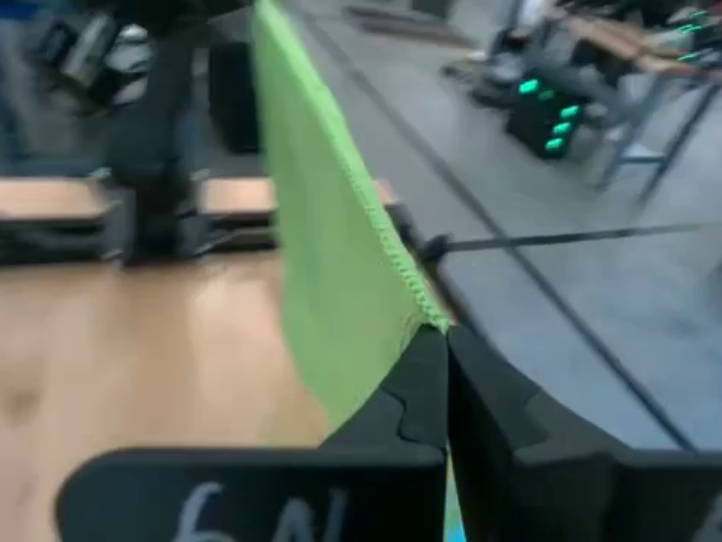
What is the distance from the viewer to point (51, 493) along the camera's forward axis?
424 mm

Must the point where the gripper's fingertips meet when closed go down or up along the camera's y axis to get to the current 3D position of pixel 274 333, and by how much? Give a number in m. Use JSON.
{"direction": "down", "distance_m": 0.057}

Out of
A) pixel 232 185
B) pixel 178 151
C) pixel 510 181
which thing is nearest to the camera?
pixel 178 151

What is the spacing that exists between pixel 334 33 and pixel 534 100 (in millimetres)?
2005

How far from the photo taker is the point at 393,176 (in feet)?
8.571

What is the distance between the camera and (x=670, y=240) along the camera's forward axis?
9.002 ft

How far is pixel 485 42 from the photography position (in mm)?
4765

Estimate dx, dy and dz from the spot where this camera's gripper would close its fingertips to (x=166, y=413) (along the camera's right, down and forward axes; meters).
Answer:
(-0.209, 0.122, 0.388)

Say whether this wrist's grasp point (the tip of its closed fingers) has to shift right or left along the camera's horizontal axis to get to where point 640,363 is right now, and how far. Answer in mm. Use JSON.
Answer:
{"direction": "right", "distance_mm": 1120}

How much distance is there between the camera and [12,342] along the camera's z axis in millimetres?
524

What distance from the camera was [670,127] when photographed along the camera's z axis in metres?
3.470

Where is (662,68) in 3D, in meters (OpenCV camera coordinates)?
(1.657, -1.111, 2.551)

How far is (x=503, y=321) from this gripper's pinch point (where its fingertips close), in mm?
1913

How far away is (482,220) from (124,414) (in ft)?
7.198

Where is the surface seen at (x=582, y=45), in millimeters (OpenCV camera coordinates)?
(1517, -1535, 3217)

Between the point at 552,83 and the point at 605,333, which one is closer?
the point at 605,333

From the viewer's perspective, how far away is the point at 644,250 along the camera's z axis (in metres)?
2.594

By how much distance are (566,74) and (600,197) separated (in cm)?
81.4

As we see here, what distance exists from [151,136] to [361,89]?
122.40 inches

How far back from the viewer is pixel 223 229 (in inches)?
27.72

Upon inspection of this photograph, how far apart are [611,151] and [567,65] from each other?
0.644 metres

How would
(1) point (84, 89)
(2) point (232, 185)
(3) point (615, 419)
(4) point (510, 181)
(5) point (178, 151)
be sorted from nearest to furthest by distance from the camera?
(1) point (84, 89)
(5) point (178, 151)
(2) point (232, 185)
(3) point (615, 419)
(4) point (510, 181)

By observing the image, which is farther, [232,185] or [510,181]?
[510,181]

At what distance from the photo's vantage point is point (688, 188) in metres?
3.371

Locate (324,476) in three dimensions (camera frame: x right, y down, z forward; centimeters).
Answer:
(-0.3, 1.4, 3.5)

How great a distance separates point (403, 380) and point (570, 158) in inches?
143.98
